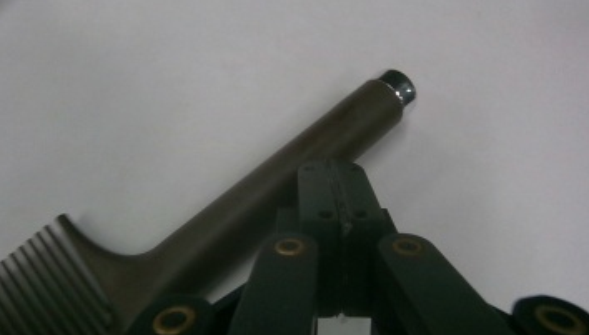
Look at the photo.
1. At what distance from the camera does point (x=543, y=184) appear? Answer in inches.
About 5.7 in.
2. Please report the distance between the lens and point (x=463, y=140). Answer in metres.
About 0.146 m.
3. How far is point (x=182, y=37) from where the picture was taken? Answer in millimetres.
About 145 mm.
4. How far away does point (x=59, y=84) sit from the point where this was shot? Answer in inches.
About 5.1 in.
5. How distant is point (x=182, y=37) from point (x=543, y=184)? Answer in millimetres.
About 156 mm.
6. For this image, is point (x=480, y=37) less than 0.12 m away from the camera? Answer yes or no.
No.
